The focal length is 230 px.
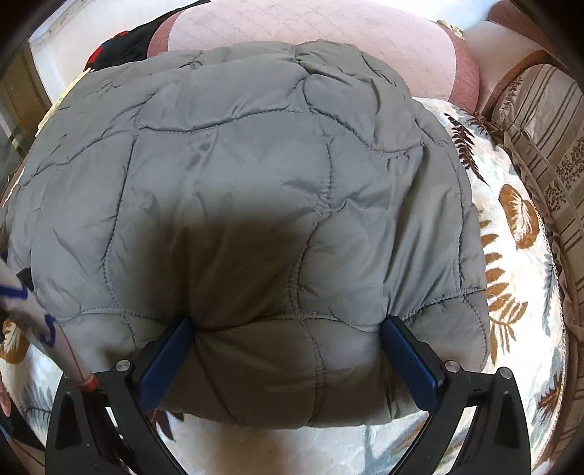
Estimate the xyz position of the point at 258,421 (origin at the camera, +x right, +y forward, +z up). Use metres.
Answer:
(-0.014, 0.082, -0.078)

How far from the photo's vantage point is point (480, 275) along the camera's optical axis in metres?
0.092

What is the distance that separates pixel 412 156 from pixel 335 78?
67 mm

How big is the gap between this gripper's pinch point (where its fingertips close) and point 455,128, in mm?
374

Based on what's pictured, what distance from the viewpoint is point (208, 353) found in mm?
90

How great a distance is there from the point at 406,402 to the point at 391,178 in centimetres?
10.9

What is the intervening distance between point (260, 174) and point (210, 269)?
0.143 feet

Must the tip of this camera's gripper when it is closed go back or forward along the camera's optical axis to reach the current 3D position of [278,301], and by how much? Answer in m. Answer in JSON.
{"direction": "back", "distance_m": 0.040}

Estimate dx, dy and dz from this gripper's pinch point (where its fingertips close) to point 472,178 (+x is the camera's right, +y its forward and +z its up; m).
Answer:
(0.210, 0.053, 0.121)

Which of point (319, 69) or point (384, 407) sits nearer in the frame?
point (384, 407)

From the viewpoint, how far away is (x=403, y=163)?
0.321 ft

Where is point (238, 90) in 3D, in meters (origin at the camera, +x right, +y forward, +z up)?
(-0.025, 0.087, 0.079)

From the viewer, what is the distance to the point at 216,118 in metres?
0.086

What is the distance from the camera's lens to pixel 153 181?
84 mm

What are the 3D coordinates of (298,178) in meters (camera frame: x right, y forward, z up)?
(0.004, 0.086, 0.029)

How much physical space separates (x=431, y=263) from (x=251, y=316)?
0.286 feet

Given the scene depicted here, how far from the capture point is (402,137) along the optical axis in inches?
4.04

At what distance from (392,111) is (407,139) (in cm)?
2.3

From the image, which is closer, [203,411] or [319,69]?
[203,411]

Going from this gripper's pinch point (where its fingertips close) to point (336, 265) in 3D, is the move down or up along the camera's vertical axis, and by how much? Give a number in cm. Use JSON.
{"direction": "up", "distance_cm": 3.1}

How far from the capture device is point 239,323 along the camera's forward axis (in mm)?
89

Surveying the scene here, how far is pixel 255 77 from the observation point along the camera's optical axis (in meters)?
0.090

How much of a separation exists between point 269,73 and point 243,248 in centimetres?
9.5

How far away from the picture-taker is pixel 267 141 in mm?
85
